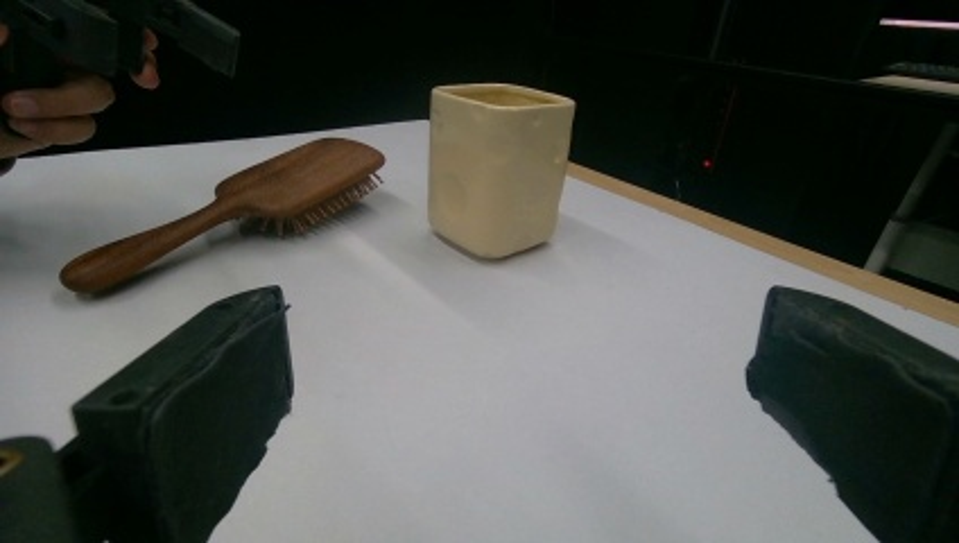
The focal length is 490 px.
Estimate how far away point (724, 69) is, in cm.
104.5
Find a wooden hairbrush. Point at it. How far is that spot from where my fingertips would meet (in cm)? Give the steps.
Where the fingertips would meet: at (517, 299), depth ≈ 11.2 cm
Wooden hairbrush: at (231, 204), depth ≈ 33.9 cm
Forward = object depth - fingertip depth = 33.9 - 11.2 = 22.7 cm
Right of the fingertips ≈ -18.0 cm
Down from the fingertips ≈ -5.2 cm
Total distance = √(forward² + right² + down²) = √(22.7² + (-18.0)² + (-5.2)²) = 29.4 cm
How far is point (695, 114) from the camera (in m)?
1.776
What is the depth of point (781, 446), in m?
0.222
